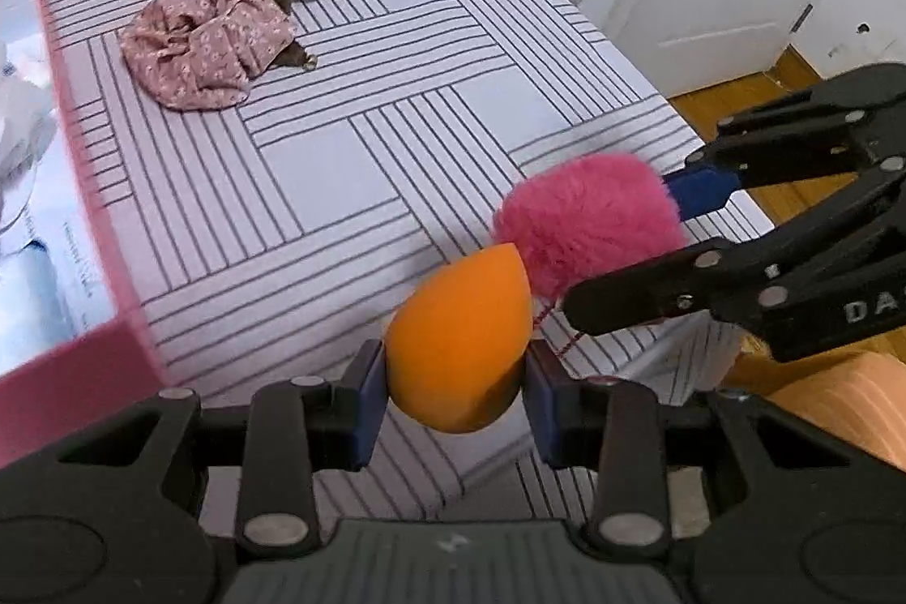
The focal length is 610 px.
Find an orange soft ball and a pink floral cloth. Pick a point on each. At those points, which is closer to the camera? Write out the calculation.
Orange soft ball: at (454, 344), depth: about 14.0 cm
Pink floral cloth: at (198, 44), depth: about 30.0 cm
Comparison: 14.0 < 30.0
Closer to the camera: orange soft ball
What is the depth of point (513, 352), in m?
0.14
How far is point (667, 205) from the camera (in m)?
0.19
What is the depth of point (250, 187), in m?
0.30
